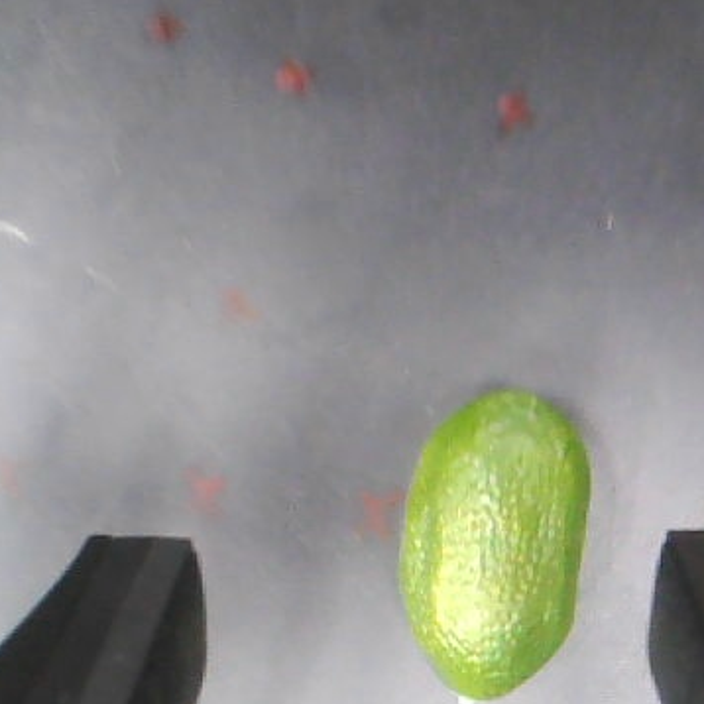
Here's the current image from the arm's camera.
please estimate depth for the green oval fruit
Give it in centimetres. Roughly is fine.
Around 25 centimetres
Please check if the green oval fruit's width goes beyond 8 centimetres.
No
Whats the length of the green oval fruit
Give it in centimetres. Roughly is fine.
Around 8 centimetres
